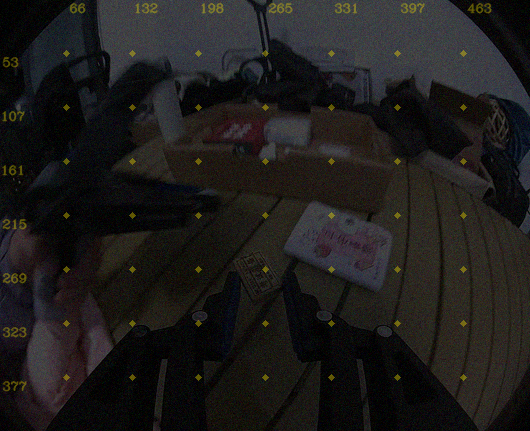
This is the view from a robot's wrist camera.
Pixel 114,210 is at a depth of 3.3 inches.
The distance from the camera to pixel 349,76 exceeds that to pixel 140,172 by 8.7 inches.
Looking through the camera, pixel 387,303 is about 6.1 inches away.
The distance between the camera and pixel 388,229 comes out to 8.4 inches.
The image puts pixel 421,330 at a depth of 5.0 inches.
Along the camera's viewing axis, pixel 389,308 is 5.9 inches out.
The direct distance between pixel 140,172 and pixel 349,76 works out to 31.0 inches.
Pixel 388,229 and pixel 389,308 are 4.0 inches apart.
